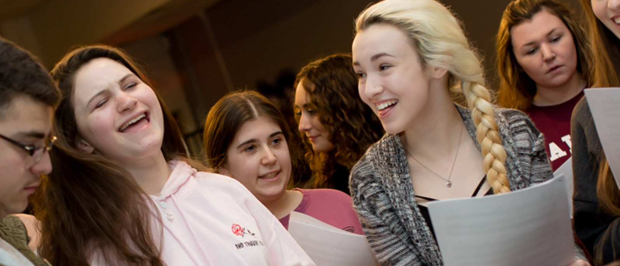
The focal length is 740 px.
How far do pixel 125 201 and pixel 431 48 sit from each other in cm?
88

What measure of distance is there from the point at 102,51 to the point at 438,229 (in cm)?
105

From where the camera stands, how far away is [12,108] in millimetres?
1267

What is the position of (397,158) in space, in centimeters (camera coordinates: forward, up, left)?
(203, -7, -24)

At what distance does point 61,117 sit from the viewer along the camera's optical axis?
1853 millimetres

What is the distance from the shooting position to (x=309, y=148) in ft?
12.0

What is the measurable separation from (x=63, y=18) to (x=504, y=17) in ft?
17.7

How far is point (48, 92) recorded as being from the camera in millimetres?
1324

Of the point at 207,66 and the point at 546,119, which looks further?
the point at 207,66

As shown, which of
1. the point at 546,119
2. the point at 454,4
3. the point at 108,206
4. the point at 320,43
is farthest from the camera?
the point at 320,43

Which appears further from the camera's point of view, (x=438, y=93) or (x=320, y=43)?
(x=320, y=43)

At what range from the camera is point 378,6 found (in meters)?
2.03

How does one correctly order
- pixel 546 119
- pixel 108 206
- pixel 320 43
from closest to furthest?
pixel 108 206, pixel 546 119, pixel 320 43

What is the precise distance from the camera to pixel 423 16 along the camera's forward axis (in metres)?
2.01

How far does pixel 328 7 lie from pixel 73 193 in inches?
200

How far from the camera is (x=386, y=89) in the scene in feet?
6.37

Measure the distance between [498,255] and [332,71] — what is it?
2047 millimetres

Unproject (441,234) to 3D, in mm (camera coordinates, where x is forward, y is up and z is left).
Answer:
(1311, -181, -233)

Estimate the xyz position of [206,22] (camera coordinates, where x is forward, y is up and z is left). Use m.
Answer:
(7.62, 1.13, 1.06)

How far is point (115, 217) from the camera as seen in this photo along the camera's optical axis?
1737 millimetres

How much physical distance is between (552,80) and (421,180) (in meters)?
1.16

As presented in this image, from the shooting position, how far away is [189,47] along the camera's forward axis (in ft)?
25.9

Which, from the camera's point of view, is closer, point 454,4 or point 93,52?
point 93,52
